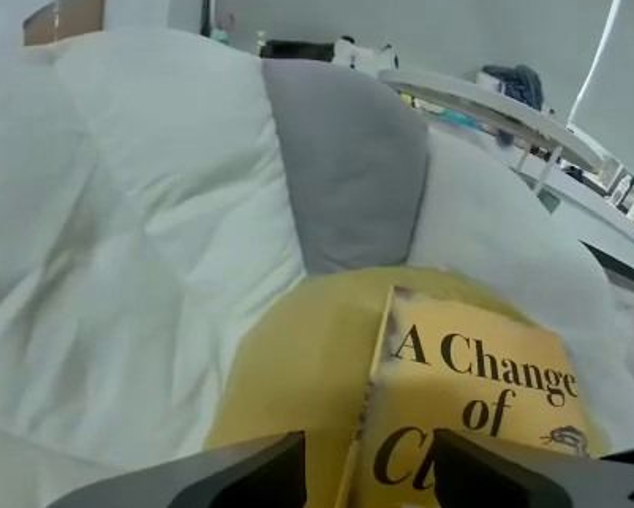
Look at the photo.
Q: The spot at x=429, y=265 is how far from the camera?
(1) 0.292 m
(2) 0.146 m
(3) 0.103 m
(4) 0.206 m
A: (1)
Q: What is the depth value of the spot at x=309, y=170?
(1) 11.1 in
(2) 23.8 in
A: (1)
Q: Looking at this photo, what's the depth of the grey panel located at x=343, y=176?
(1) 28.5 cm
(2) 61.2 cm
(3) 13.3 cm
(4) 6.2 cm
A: (1)
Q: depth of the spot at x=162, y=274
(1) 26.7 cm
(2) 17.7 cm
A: (2)
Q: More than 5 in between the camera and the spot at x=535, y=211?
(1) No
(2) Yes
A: (2)
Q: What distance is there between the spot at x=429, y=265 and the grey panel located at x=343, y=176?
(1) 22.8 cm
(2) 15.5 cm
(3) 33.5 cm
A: (2)
